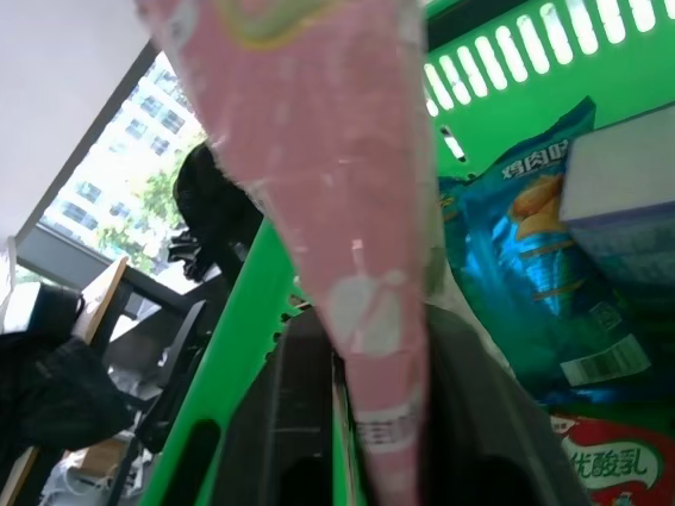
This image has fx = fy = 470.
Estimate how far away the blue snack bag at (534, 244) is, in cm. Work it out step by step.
Physical size ≈ 12.3 cm
Edge pixels: (513, 147), (567, 396)
Size in the image = √((567 − 513)² + (396 − 147)²) = 255 px
Depth = focal length × physical size ÷ size in the image = 470 × 12.3 ÷ 255 = 22.7 cm
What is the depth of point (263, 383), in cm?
6.7
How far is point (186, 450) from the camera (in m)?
0.220
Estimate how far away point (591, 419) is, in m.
0.197
